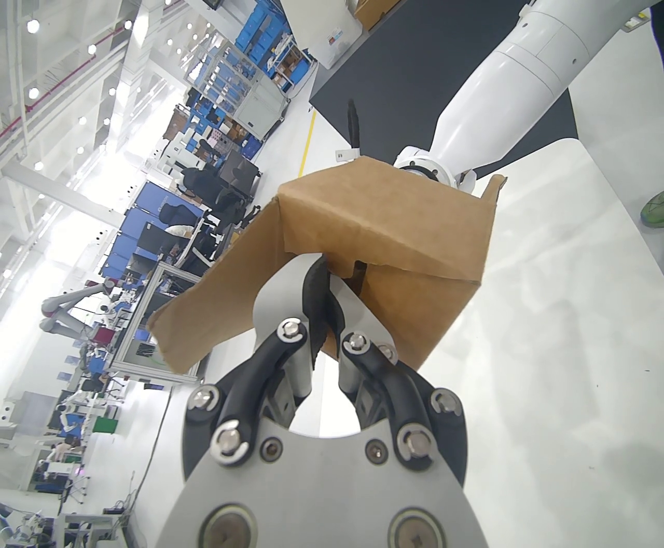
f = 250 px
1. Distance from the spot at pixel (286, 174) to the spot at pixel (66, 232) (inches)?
Just about 226.7in.
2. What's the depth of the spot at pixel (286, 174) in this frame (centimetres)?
I'd say 352.2cm.
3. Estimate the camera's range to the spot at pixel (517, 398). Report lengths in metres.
Around 0.328m.
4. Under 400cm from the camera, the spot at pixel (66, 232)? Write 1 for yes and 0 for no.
0
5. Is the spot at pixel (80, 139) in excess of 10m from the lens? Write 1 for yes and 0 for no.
0
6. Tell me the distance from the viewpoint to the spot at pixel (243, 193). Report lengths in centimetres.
415.8cm or so.
